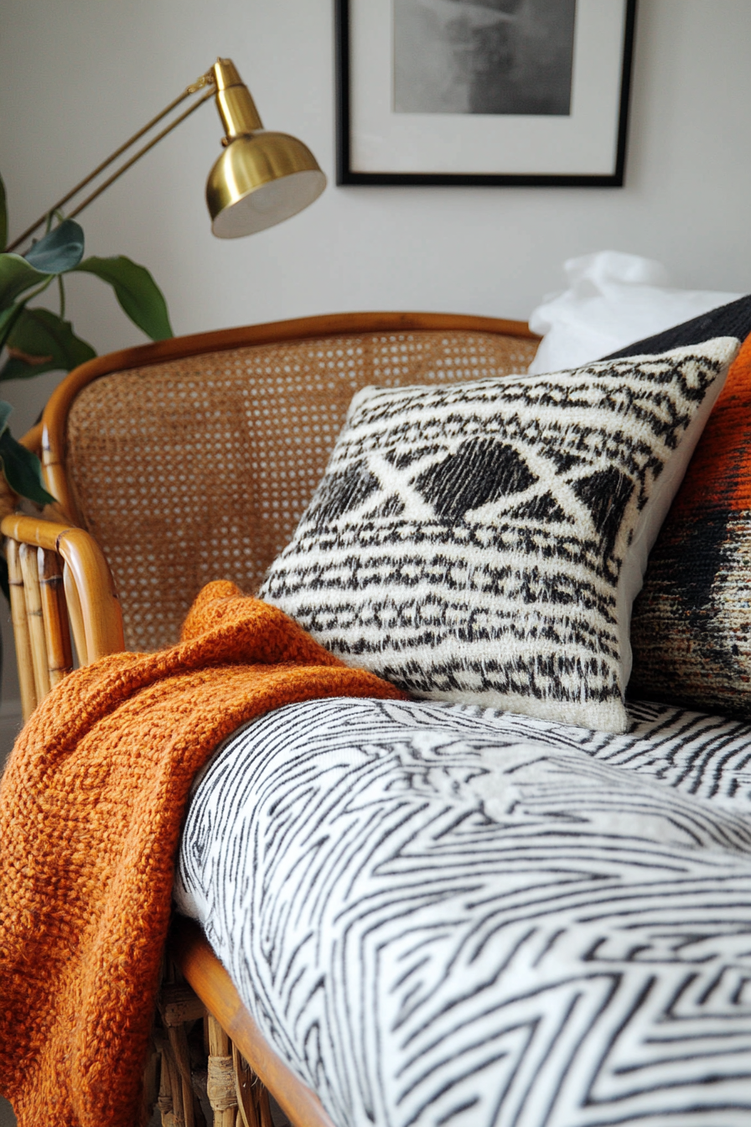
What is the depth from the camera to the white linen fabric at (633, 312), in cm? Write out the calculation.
Opposite edges: (531, 373), (729, 292)
Physical span across the view: about 29.6 cm
Span in the image = sqrt((729 - 531)^2 + (373 - 292)^2) = 214 px
Focal length: about 850 px
Distance from the camera = focal length * physical span / span in the image = 850 * 29.6 / 214 = 117.6 cm
